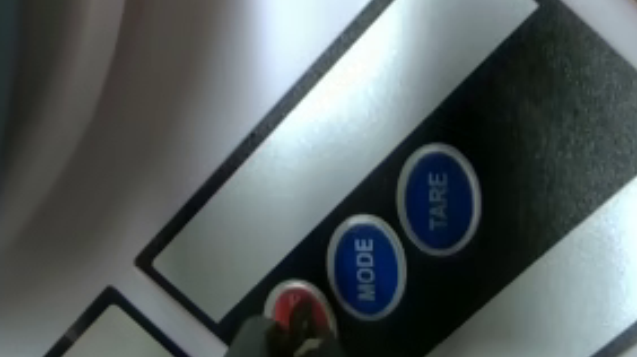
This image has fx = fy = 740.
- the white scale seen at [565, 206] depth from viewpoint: 96 mm
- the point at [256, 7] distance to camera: 97 mm
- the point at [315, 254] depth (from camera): 105 mm
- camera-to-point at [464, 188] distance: 98 mm
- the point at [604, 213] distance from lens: 95 mm
